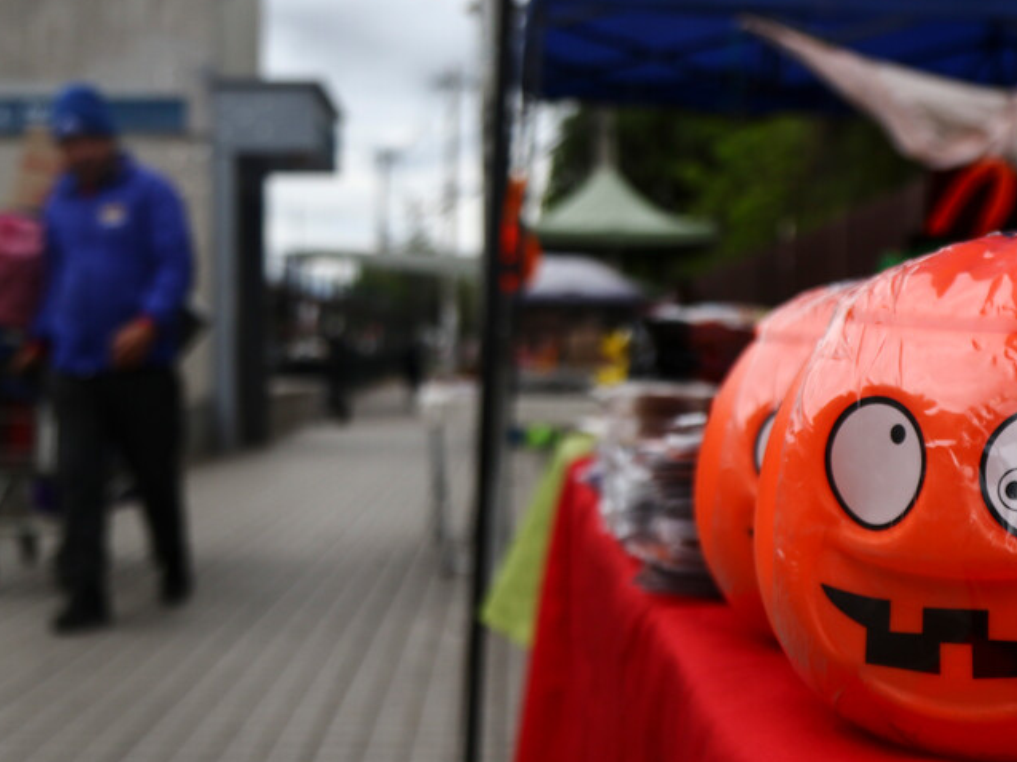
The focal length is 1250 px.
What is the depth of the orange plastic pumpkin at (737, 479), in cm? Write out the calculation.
Edges: (854, 280), (763, 635)
Actual size ~ 40.9 cm
Size in the image = sqrt((854 - 763)**2 + (635 - 280)**2) = 366 px
Distance = focal length * actual size / size in the image = 1250 * 40.9 / 366 = 139.7 cm
